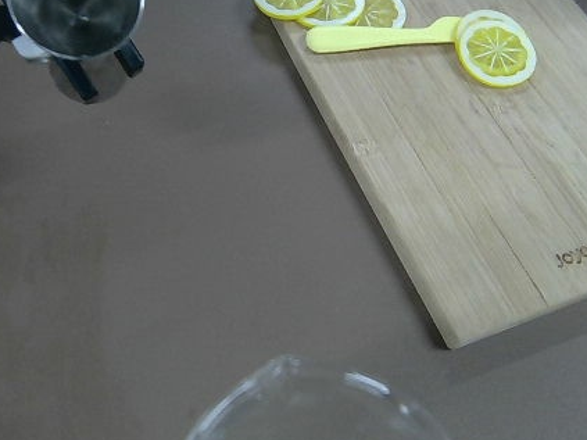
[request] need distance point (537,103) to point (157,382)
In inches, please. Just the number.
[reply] 13.0
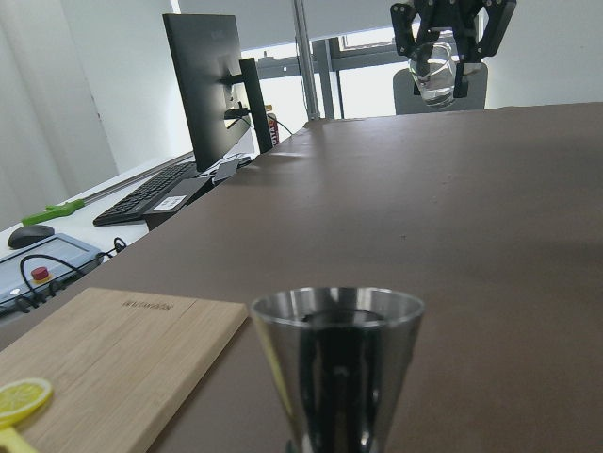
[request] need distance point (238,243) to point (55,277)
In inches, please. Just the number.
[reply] 15.2
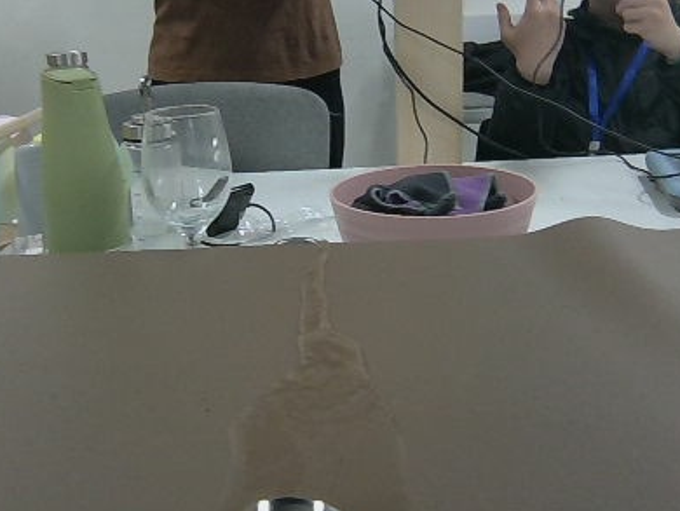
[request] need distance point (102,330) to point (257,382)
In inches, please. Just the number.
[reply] 4.8
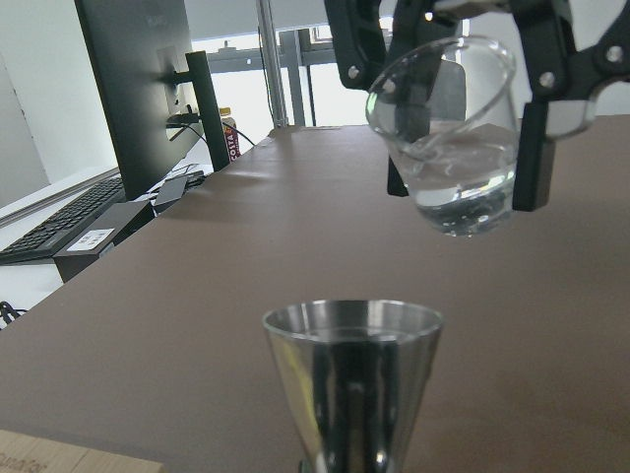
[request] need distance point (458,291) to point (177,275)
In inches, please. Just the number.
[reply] 13.4
